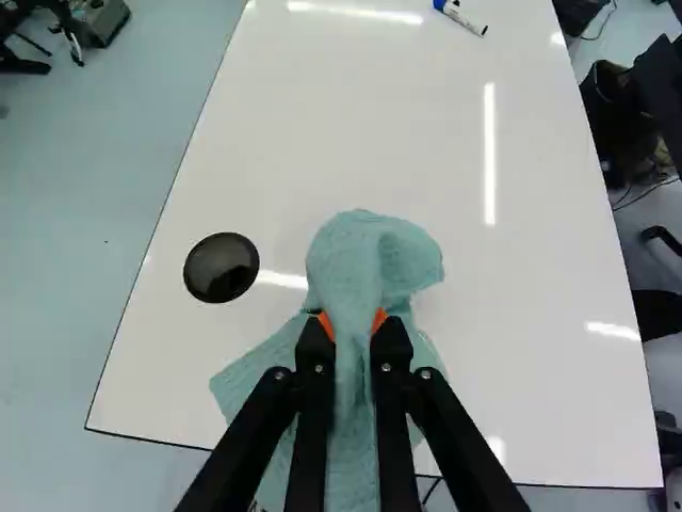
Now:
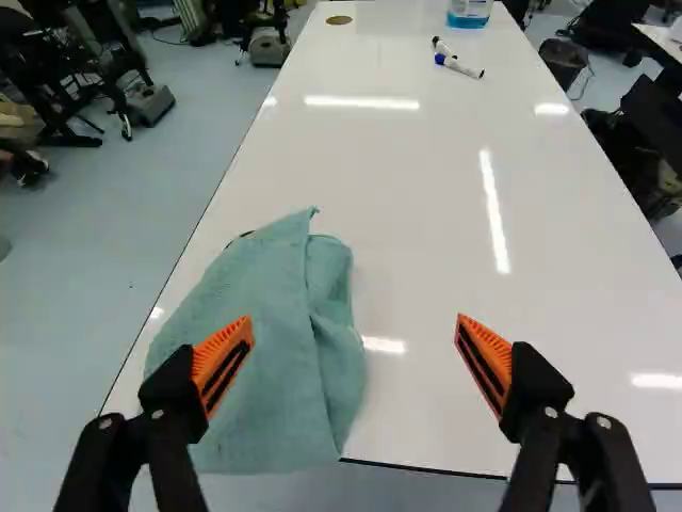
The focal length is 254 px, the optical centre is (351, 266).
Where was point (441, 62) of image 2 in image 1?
[440, 8]
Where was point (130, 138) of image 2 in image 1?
[82, 62]
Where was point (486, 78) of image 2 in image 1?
[488, 35]
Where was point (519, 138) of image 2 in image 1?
[511, 125]
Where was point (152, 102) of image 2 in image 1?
[104, 16]
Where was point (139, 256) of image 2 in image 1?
[109, 208]
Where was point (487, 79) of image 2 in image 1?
[489, 35]
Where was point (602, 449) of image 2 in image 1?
on the gripper
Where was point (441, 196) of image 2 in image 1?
[418, 199]
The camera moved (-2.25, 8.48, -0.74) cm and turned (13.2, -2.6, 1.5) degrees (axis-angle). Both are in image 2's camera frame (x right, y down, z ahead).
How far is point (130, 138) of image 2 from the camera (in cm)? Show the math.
In image 1: (82, 62)
Lens distortion: too large to triangulate
Depth ≈ 179.5 cm
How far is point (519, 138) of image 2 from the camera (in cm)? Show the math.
In image 1: (511, 125)
Lens distortion: small
Without the rotation = (511, 125) rotated by (-13.2, 2.6, -1.5) degrees = (509, 187)
Parallax in y = 187 - 138 = 49 px
Pixels from centre = 187 - 266 = -79 px
Depth = (focal length * move down - pixels from centre * move ahead) / parallax = (254 * 8.48 - (-79) * (-0.74)) / 49 = (2153.92 - 58.46) / 49 = 2095.46 / 49 = 42.8 cm
